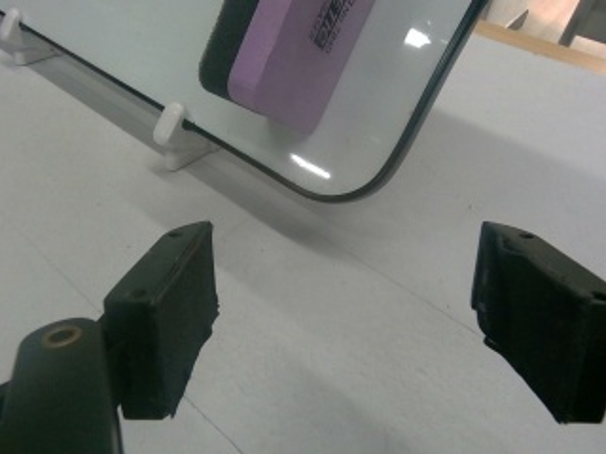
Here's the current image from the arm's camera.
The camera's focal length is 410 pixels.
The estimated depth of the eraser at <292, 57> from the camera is 144 millimetres.
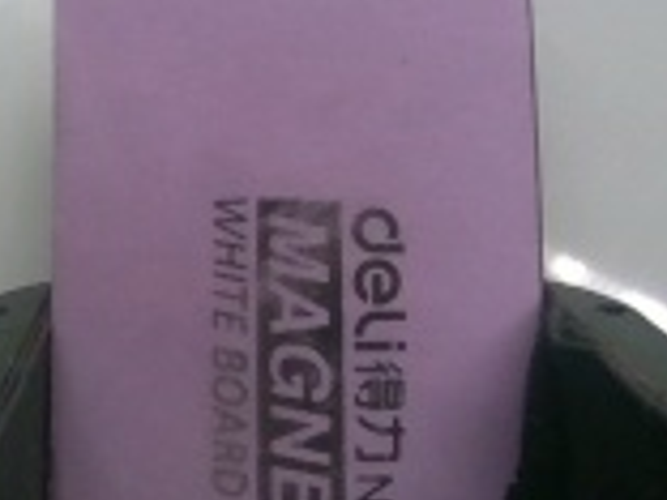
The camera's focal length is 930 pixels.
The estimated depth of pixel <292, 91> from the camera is 95 millimetres.
